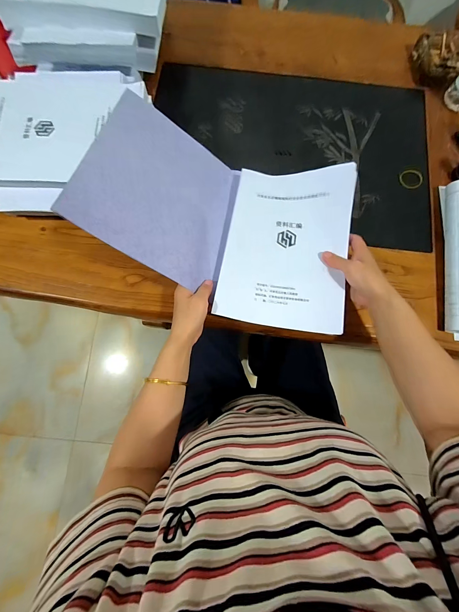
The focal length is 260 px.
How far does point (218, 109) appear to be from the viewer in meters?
0.58

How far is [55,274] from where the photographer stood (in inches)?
19.14

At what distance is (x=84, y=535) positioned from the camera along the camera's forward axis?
248mm

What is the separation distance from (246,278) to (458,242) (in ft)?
1.29

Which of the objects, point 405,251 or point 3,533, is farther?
point 3,533

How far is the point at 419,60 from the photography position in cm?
61.1

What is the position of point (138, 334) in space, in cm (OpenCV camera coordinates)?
(-40.7, 12.9, 117.7)

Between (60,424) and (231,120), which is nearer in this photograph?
(231,120)

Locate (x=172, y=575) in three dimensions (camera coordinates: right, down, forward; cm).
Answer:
(-3.9, 18.3, 17.9)

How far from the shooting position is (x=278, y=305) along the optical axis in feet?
1.45

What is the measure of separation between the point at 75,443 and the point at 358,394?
49.27 inches

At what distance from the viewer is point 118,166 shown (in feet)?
1.31

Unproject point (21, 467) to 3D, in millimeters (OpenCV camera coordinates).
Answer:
(-865, 670, 1091)

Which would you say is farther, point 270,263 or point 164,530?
point 270,263

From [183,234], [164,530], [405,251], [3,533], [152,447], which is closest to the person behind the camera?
[164,530]

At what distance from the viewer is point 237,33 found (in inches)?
23.97

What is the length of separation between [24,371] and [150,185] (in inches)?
45.35

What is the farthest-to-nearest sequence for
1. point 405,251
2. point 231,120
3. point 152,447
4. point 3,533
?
1. point 3,533
2. point 231,120
3. point 405,251
4. point 152,447

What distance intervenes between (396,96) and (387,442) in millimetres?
1179

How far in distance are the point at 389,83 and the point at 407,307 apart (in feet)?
1.86

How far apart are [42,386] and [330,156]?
1.37 m

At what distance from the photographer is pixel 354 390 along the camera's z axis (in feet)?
3.92

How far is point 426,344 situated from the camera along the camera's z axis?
13.80 inches
